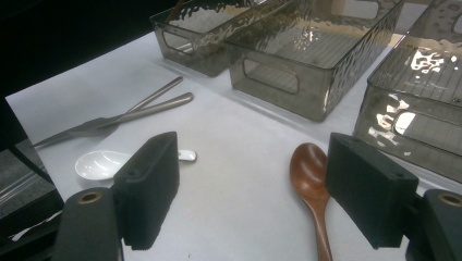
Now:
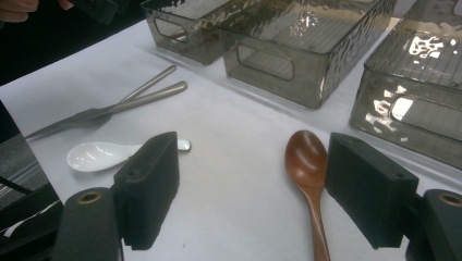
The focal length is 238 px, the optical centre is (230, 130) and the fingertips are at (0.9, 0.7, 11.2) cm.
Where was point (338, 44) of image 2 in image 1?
[342, 60]
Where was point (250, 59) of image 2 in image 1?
[255, 72]
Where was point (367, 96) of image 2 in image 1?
[370, 110]
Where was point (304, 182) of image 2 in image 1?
[309, 194]
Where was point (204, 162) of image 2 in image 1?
[209, 173]
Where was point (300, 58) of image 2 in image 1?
[304, 72]
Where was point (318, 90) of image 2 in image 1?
[322, 104]
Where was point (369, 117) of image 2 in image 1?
[373, 131]
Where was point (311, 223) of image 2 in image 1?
[316, 235]
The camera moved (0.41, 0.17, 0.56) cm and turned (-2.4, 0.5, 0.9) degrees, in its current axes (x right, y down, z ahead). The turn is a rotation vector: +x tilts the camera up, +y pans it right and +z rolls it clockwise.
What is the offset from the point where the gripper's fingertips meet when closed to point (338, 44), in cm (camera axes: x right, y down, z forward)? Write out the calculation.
Same point in image 1: (342, 60)
Lens distortion: small
Corrected for the turn = (342, 60) rotated by (2.4, -0.5, -0.9) degrees = (340, 48)
Shift in y = 48 − 44 = 4 px, too small to triangulate
Depth ≈ 24.5 cm
Right of the camera ≈ 11.2 cm
Down from the camera ≈ -9.0 cm
Offset = (right, down, depth) − fingertips = (11.2, -9.0, 24.5) − (0.9, 0.7, 11.2) = (10.3, -9.7, 13.3) cm
If I closed now, would that point be between the fingertips? no
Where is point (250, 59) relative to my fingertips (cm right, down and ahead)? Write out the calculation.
Same point in image 1: (255, 72)
Lens distortion: small
Corrected for the turn = (255, 72) rotated by (2.4, -0.5, -0.9) degrees = (252, 61)
Shift in x = 252 − 250 = 2 px, too small to triangulate
Depth ≈ 30.3 cm
Right of the camera ≈ 2.5 cm
Down from the camera ≈ -9.2 cm
Offset = (right, down, depth) − fingertips = (2.5, -9.2, 30.3) − (0.9, 0.7, 11.2) = (1.6, -9.9, 19.1) cm
If I closed now, would that point be between the fingertips? no
